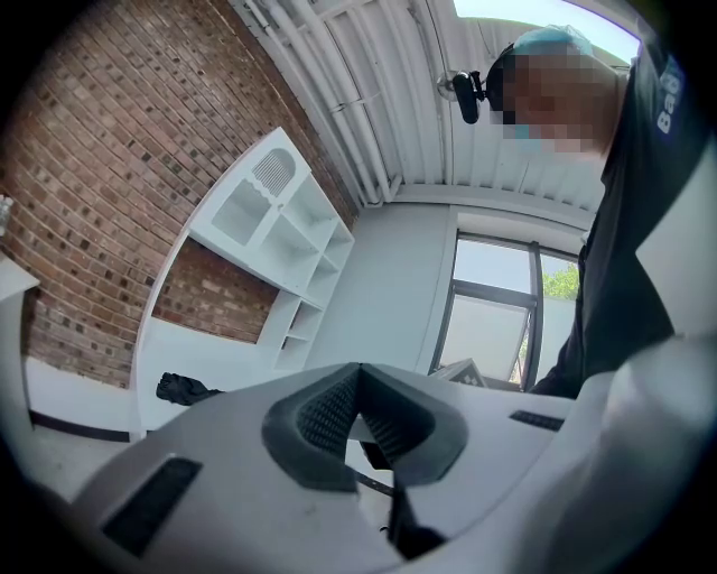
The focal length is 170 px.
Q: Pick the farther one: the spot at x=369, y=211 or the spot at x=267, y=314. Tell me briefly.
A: Looks like the spot at x=369, y=211.
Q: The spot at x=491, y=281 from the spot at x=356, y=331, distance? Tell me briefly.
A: Straight line: 1.5m.
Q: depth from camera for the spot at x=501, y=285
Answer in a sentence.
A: It's 1.4m away.
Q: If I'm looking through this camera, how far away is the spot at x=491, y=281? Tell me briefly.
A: 1.5m from the camera.
